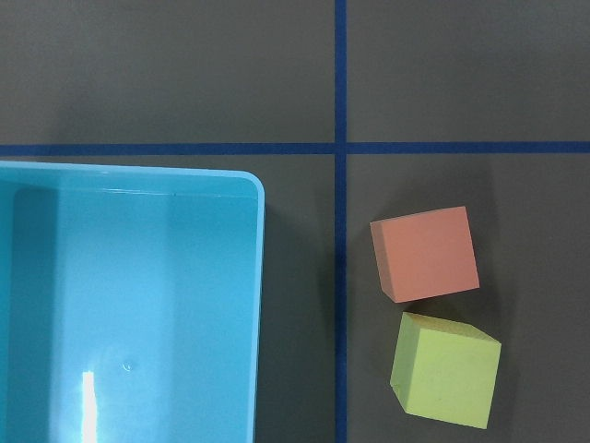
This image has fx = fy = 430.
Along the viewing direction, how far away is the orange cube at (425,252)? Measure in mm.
314 mm
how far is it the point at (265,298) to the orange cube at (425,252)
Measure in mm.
144 mm
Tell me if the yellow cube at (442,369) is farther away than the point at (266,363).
nope
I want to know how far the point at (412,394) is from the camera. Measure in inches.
12 in
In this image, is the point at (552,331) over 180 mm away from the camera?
yep
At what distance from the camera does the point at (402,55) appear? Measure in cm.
37 cm
